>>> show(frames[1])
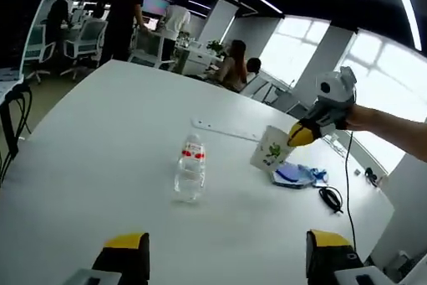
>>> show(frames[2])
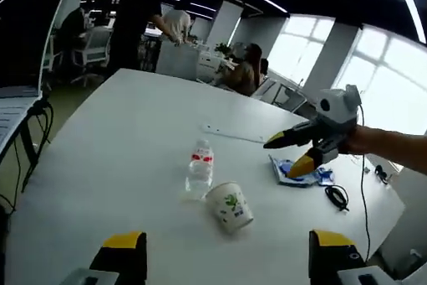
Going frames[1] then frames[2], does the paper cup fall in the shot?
Yes

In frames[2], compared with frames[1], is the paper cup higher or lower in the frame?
Lower

